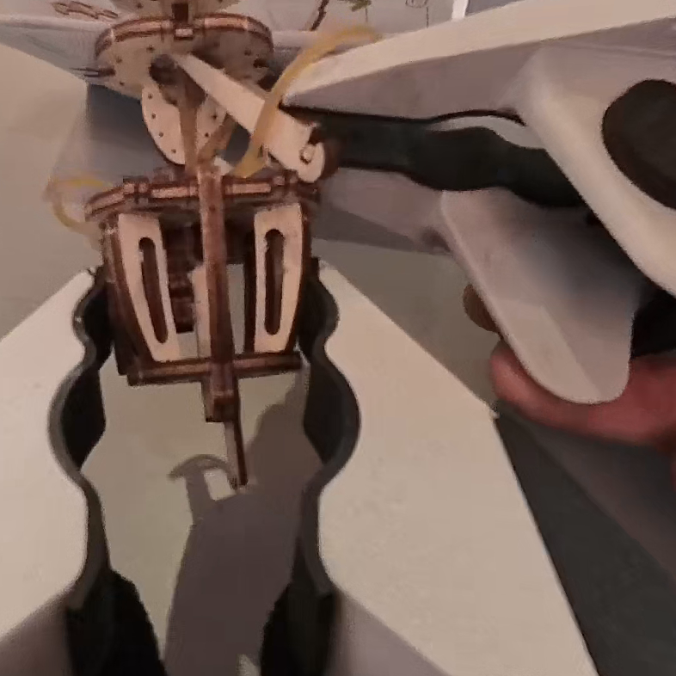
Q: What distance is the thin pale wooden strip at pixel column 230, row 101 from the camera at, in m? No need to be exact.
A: About 0.13 meters
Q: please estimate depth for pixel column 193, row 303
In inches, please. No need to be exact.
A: About 5 inches
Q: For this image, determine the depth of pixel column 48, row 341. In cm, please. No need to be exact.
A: About 10 centimeters
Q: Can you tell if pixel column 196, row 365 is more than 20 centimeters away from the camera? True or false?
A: False
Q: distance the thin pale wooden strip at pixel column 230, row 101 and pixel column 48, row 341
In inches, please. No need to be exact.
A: About 2 inches
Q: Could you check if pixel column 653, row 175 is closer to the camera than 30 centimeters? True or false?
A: True
